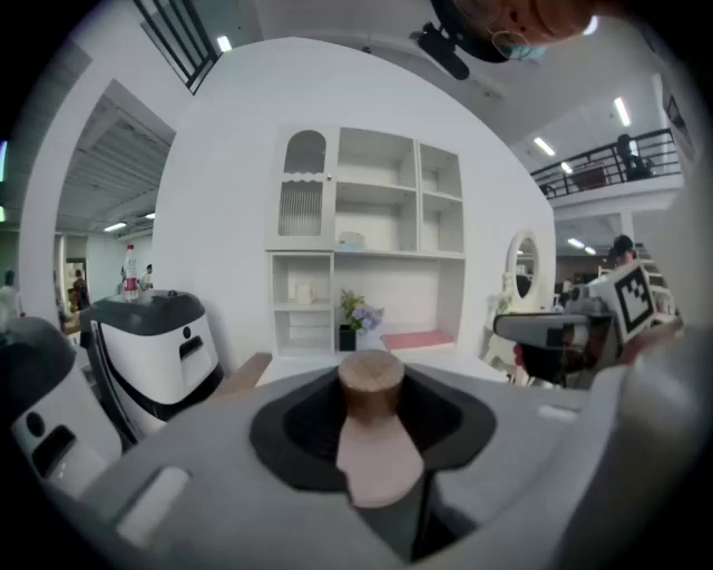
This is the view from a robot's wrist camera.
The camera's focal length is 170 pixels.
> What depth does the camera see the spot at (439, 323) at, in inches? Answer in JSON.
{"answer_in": 42.5}
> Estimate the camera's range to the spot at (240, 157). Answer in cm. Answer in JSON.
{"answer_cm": 81.6}
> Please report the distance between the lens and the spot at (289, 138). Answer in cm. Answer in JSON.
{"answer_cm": 62.2}
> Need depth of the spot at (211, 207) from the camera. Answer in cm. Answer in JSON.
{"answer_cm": 82.9}
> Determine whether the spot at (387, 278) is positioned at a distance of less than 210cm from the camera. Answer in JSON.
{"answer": true}
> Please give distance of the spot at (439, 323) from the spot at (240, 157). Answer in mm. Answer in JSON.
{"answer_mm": 1769}
